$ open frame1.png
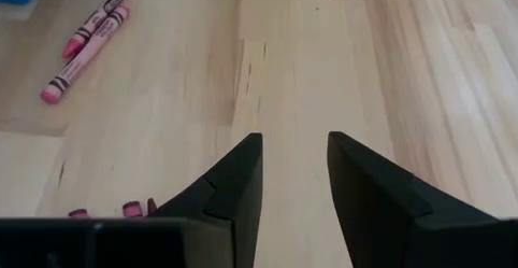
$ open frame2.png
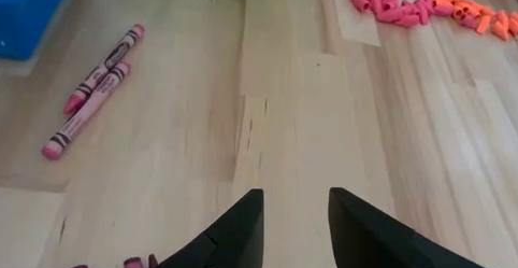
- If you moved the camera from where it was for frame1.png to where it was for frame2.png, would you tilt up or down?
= up
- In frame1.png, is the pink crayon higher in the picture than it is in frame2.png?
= yes
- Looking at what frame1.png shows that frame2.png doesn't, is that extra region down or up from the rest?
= down
